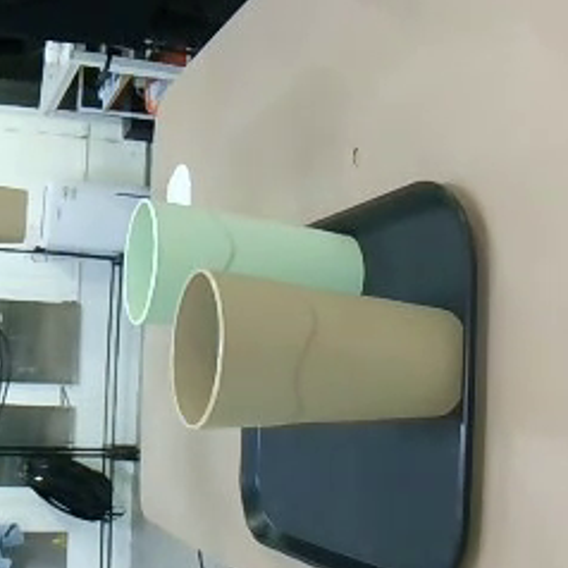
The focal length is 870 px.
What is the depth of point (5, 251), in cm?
413.8
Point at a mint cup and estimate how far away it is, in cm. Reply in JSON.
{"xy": [173, 244], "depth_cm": 54.4}
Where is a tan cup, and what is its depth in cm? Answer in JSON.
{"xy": [263, 352], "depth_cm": 43.1}
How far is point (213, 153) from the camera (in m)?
0.938
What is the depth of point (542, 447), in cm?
43.0
